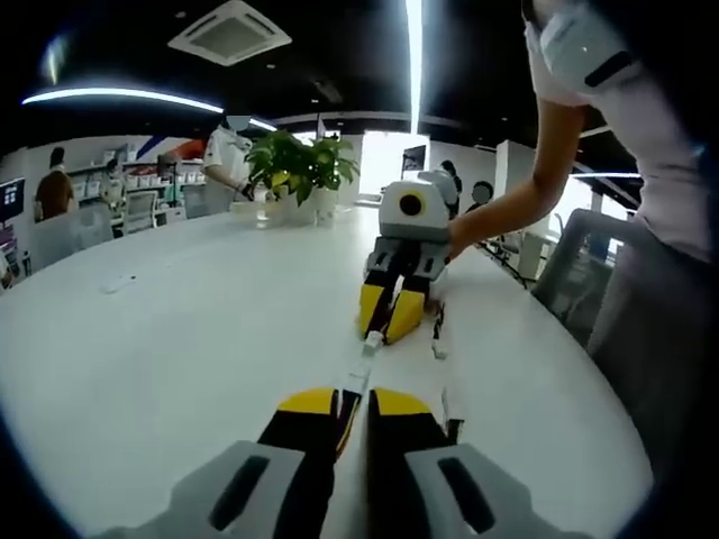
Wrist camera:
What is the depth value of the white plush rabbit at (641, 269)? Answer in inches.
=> There isn't a white plush rabbit in this view.
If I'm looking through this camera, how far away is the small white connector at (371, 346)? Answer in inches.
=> The small white connector at (371, 346) sits 6.5 inches from the camera.
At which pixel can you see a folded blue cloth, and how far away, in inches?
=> This photo doesn't show any folded blue cloth.
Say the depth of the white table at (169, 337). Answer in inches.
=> The depth of the white table at (169, 337) is 5.9 inches.
